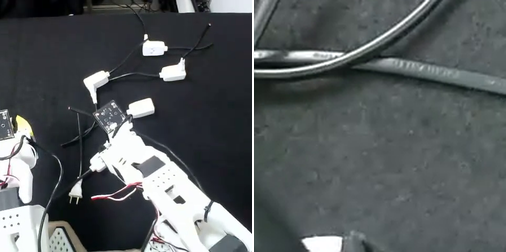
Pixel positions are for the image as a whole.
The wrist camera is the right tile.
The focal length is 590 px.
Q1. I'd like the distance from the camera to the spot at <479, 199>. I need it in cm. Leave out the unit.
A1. 16.4

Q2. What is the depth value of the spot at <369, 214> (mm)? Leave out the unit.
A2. 161

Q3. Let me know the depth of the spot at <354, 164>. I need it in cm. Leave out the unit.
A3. 16.5

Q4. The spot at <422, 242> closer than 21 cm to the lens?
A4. Yes

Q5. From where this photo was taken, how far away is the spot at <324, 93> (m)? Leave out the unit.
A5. 0.169

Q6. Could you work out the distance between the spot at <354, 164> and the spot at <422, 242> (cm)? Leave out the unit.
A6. 2.9

